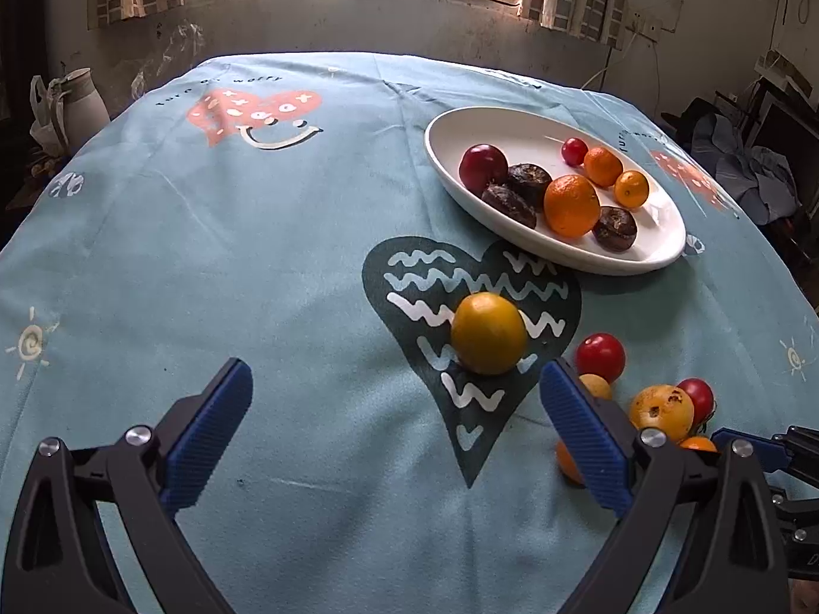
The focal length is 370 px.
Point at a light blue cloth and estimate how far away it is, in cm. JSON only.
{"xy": [356, 517], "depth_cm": 12.0}
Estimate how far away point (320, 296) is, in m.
0.20
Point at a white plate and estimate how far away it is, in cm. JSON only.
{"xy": [525, 136], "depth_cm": 37.7}
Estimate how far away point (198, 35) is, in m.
0.80
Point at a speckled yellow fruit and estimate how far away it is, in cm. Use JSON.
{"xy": [488, 331], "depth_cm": 16.5}
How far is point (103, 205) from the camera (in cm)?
21.9
